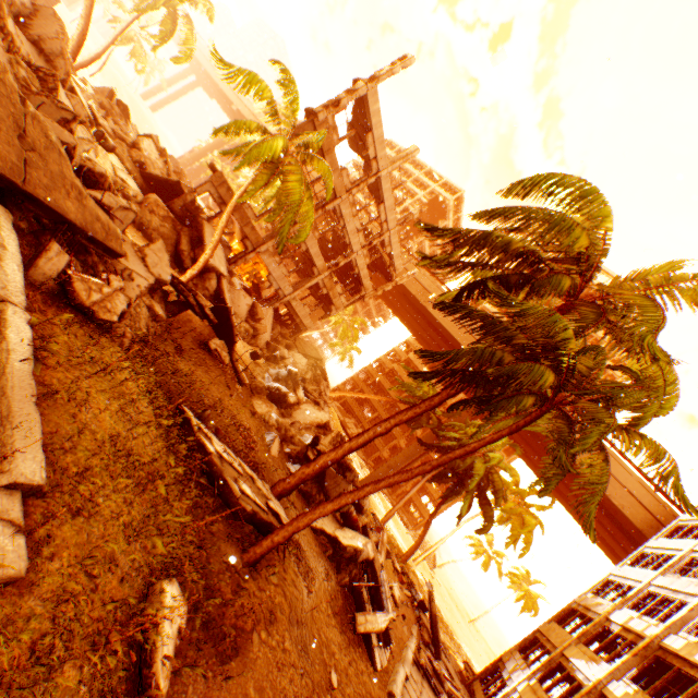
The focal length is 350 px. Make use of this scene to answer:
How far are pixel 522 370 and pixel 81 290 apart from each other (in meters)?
7.71

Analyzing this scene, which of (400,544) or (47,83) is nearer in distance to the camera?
(47,83)

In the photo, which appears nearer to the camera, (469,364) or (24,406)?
(24,406)

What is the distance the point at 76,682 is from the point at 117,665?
602 millimetres

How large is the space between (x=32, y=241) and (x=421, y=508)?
57.8 meters

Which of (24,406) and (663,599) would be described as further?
(663,599)

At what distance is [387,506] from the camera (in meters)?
42.3

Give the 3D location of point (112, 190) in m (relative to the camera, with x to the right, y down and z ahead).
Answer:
(-6.27, -4.21, 9.27)

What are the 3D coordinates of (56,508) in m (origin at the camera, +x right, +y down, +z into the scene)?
(-2.98, 1.63, 3.55)

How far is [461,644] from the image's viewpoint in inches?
1242

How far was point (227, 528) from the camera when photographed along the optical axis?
713 centimetres

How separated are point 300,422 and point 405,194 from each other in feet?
223

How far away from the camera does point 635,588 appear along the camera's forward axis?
62.2 ft

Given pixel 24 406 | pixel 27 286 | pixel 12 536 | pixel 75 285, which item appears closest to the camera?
pixel 12 536

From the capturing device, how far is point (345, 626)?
10.2 meters

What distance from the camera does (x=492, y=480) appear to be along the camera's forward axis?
26.1 metres

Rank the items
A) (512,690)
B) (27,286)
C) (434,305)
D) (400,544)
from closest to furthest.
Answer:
(27,286), (434,305), (512,690), (400,544)

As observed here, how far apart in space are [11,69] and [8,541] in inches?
381

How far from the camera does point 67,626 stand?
9.77ft

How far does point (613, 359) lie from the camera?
6034 centimetres

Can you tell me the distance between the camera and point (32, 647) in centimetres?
271

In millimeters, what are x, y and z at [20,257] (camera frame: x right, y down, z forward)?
(-4884, -1353, 5184)

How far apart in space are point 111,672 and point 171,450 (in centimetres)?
386
